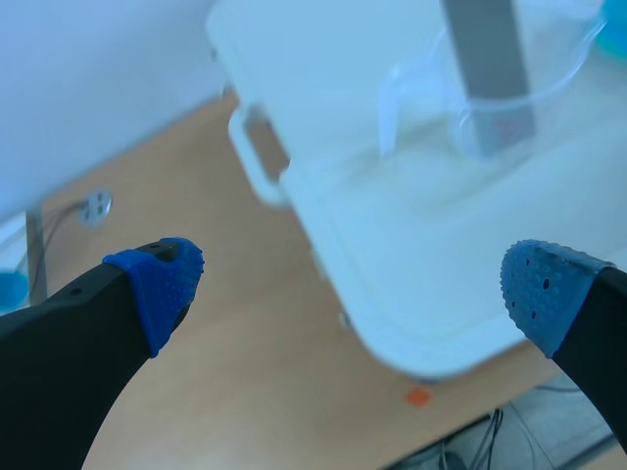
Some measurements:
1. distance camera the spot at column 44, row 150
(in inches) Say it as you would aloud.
Twenty-eight inches.
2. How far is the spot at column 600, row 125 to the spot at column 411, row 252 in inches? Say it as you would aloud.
Seven inches.
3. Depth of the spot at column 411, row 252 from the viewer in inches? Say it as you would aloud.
Twelve inches.
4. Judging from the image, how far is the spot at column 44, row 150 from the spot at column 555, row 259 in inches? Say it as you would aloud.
Thirty-four inches.
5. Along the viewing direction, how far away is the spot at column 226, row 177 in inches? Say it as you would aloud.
Twenty-seven inches.
